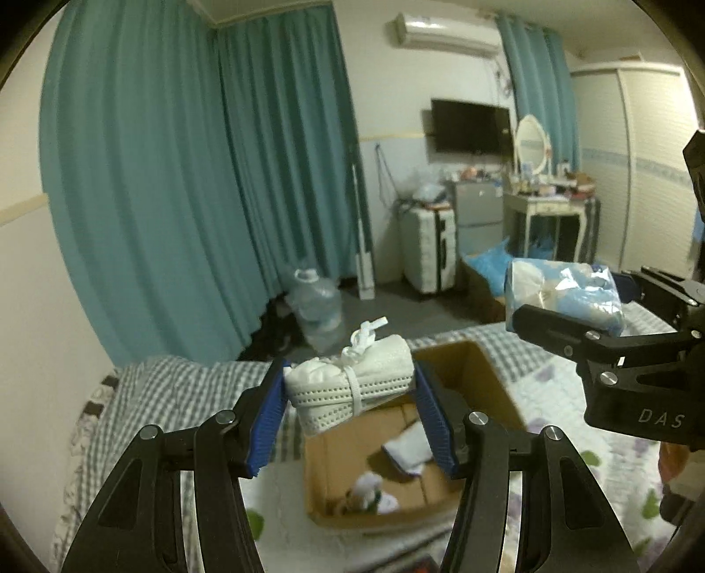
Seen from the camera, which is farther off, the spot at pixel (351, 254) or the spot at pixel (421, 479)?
the spot at pixel (351, 254)
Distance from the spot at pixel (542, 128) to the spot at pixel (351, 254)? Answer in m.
2.09 meters
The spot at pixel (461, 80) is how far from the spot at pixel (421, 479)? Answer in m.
2.40 meters
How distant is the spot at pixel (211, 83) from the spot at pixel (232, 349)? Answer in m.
1.75 meters
